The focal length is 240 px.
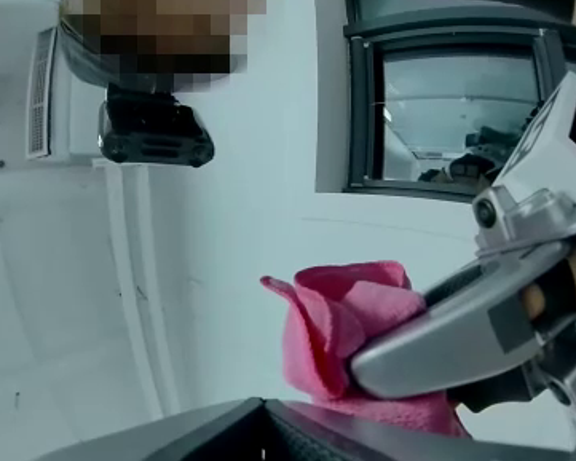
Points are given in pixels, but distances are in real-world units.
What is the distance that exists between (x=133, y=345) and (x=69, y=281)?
0.74m

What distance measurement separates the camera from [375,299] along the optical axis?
114 mm

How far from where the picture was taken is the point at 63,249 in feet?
4.33

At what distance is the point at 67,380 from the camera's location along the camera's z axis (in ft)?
3.89

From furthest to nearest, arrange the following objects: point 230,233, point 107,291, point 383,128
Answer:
point 107,291
point 230,233
point 383,128

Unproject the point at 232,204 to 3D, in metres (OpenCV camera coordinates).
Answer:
(-0.281, -0.136, 1.223)

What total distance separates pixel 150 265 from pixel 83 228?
0.72 metres

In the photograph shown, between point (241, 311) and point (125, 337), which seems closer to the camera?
point (241, 311)

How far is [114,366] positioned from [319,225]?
6.796 ft

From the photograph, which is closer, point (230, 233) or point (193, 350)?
point (230, 233)

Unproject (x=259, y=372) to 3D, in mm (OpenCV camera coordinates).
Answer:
(-153, 820, 1228)

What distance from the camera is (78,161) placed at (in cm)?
135.4

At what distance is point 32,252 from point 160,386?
1.39 m

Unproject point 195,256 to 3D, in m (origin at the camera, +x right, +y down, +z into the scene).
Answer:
(-0.594, 0.152, 1.475)

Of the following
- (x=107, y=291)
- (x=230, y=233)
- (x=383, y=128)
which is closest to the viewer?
(x=383, y=128)

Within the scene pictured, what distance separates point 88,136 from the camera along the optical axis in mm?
1178

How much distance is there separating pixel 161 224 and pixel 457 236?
65.73 inches

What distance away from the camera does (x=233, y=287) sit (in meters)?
1.28

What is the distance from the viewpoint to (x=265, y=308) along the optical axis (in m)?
1.15

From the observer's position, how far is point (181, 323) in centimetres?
171.0

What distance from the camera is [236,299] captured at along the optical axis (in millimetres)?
1273

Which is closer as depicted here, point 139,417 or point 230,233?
point 230,233

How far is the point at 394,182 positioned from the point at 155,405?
6.902 feet
